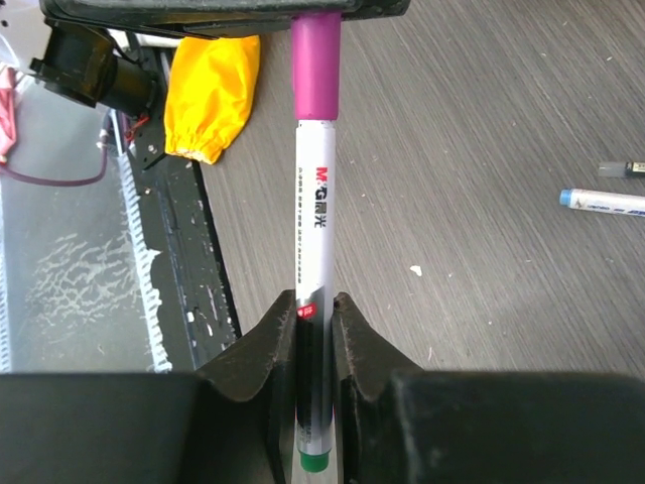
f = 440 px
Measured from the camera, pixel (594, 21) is 30 cm away.
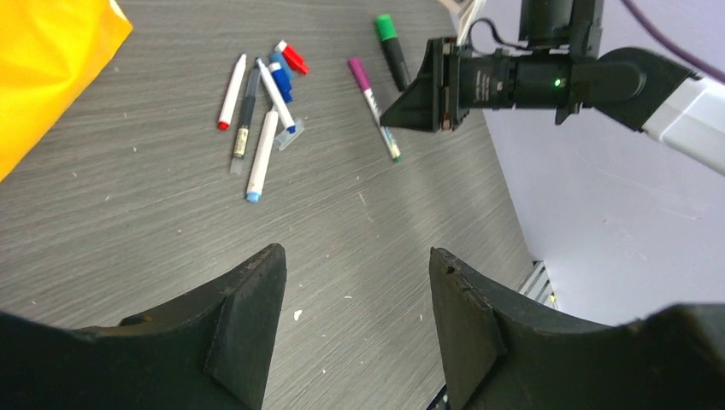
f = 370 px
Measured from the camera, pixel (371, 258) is 43 cm away.
